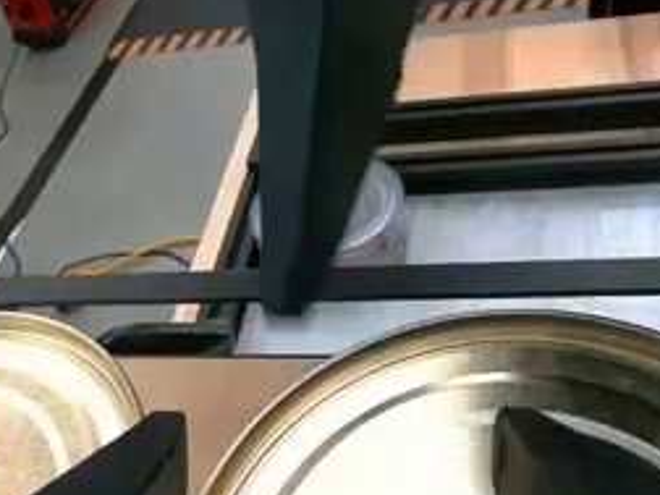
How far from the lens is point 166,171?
6.644 feet

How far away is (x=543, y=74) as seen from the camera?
0.549 metres

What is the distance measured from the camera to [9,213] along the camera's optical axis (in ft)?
6.638

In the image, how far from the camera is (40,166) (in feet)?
6.999

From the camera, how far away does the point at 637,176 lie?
0.475 meters

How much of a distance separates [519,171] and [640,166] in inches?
2.46

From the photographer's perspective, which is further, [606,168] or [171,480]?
[606,168]

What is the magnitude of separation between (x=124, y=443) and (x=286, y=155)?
63 millimetres

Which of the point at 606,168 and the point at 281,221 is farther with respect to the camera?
the point at 606,168

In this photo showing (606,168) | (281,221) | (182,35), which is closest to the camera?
(281,221)

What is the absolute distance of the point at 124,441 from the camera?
0.303ft

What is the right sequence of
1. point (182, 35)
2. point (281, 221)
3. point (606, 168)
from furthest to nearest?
point (182, 35) → point (606, 168) → point (281, 221)

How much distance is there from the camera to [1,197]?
6.835ft

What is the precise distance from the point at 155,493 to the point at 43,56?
8.948ft

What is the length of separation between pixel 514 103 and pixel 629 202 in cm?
10.0

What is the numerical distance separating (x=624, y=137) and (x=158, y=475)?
1.475 feet

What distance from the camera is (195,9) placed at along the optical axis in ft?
8.554

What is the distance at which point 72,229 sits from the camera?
1935 millimetres

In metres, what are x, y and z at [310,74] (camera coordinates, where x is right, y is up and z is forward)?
(-0.004, 0.027, 0.138)

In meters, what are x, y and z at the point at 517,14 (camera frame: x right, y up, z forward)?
(0.457, 0.574, 2.177)

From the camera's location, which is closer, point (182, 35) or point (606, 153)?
point (606, 153)

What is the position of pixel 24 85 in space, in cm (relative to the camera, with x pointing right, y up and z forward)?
(-90.8, 47.9, 248.1)

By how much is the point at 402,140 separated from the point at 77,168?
1737 mm
